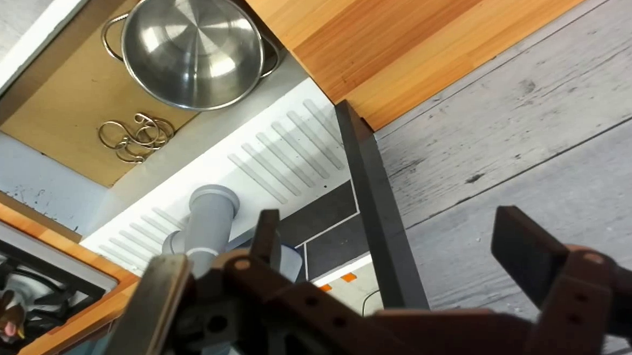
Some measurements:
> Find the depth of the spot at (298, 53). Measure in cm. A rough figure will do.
32 centimetres
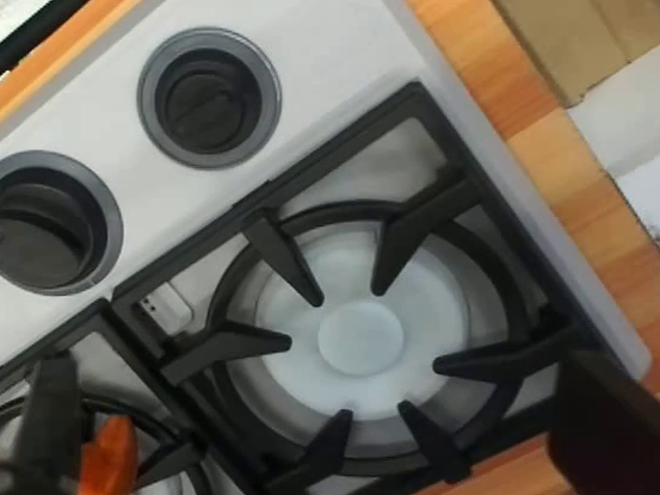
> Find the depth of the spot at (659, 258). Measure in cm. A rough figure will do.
33 centimetres
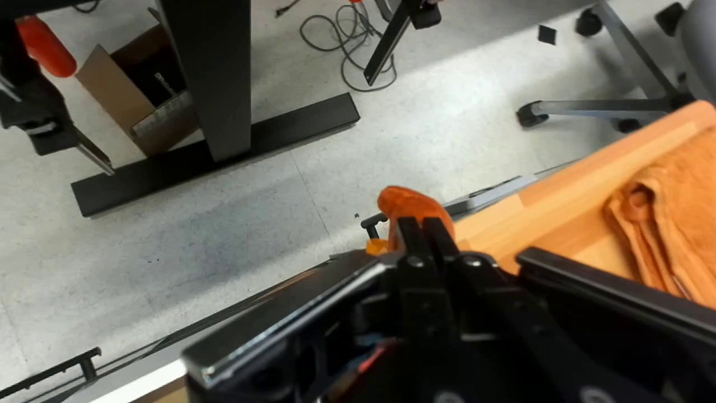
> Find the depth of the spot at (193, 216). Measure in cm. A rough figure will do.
86 centimetres
